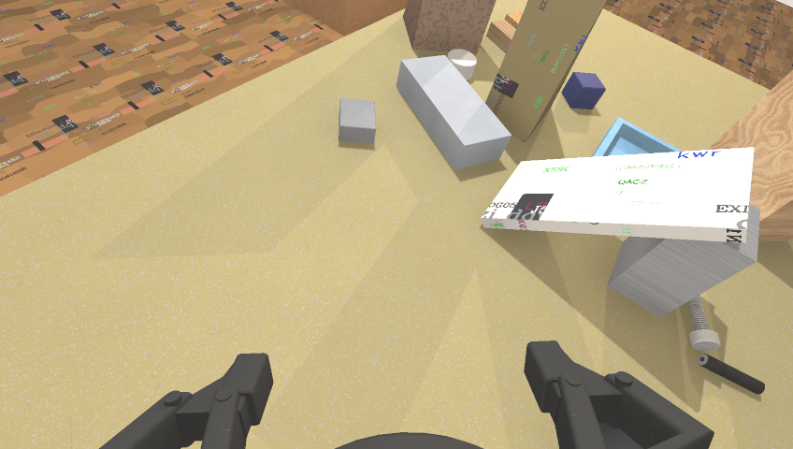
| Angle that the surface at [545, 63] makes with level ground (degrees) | 90° |
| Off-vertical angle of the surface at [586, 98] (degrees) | 0° |
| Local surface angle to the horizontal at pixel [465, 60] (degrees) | 1° |
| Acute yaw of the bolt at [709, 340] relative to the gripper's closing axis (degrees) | 75° |
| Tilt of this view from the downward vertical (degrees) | 37° |
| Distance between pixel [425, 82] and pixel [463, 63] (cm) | 9 centimetres |
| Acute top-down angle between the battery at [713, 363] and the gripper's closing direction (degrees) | 29° |
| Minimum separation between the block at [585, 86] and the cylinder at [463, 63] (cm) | 12 centimetres |
